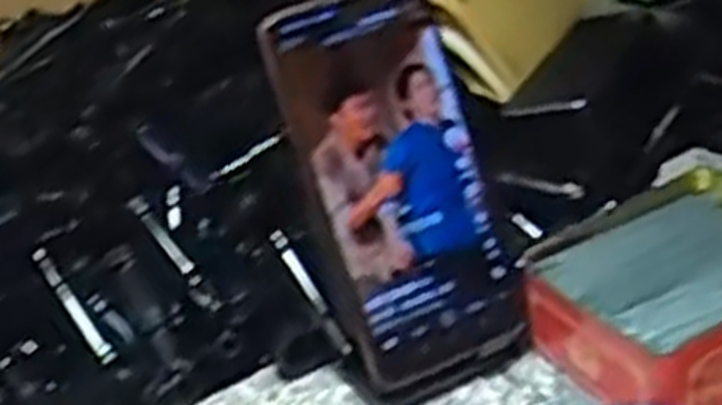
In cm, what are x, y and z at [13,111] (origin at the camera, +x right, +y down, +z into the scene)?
(-17.1, -4.6, 64.6)

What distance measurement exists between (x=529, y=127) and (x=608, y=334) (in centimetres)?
16.6

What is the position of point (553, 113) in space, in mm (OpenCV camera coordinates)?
(101, -47, 656)

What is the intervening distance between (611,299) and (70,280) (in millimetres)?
248

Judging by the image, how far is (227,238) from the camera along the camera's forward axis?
61.7 centimetres

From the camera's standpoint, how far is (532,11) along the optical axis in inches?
30.39

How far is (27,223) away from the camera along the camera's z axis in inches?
23.93

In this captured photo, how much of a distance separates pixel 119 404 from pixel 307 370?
0.281ft

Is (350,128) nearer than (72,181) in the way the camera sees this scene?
Yes

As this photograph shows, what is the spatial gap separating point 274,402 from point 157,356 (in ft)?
0.188

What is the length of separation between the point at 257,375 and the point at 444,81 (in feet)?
0.549

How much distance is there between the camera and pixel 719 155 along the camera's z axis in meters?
0.696

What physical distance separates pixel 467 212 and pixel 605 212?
0.075m

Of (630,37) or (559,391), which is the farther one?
(630,37)

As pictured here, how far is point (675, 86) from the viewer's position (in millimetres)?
729

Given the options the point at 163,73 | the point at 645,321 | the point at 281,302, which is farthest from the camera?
the point at 163,73

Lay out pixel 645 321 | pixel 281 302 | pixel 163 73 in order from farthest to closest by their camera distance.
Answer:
1. pixel 163 73
2. pixel 281 302
3. pixel 645 321

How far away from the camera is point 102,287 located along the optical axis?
24.24 inches

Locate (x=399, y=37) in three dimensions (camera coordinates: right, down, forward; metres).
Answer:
(0.017, -0.072, 0.547)

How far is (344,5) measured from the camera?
0.541 metres

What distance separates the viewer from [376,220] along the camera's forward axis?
55.6 centimetres

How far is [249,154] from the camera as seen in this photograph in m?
0.628
